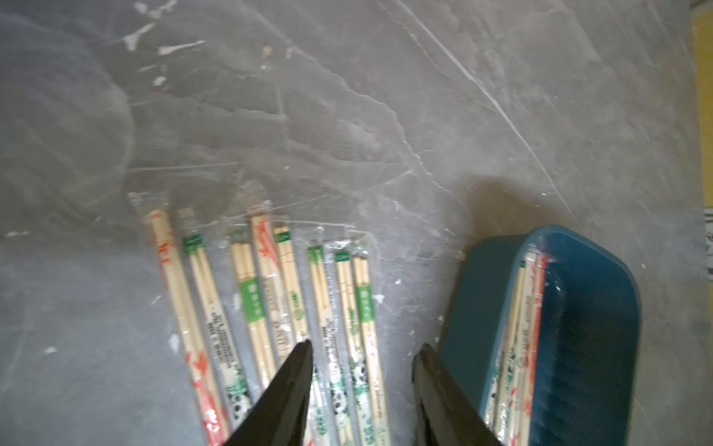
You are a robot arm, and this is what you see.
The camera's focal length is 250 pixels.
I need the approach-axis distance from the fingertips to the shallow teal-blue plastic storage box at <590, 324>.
approximately 11.1 centimetres
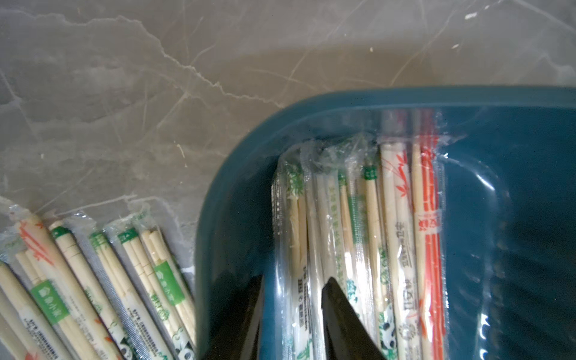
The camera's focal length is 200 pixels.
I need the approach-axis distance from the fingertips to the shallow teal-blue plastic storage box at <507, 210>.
approximately 3.3 centimetres
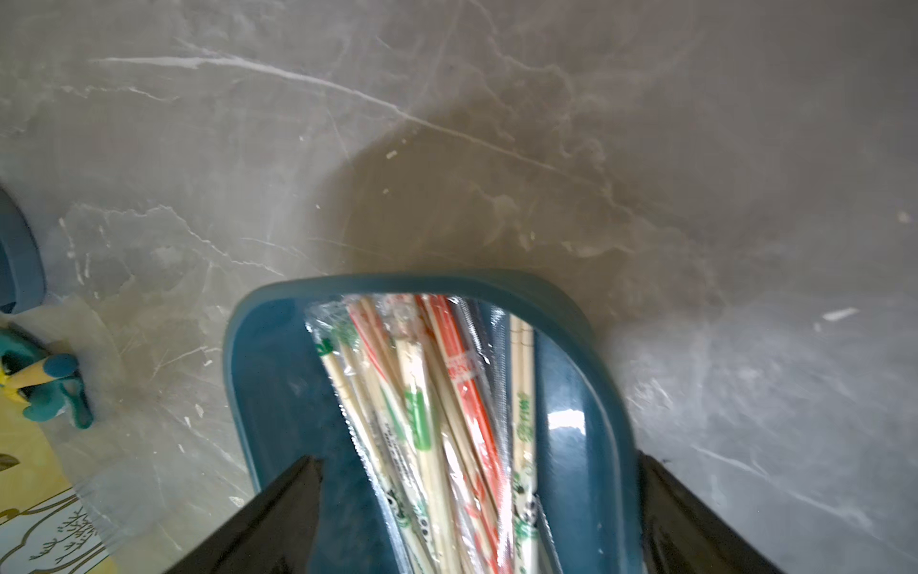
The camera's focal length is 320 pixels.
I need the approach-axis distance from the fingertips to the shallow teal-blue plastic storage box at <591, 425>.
approximately 3.7 centimetres
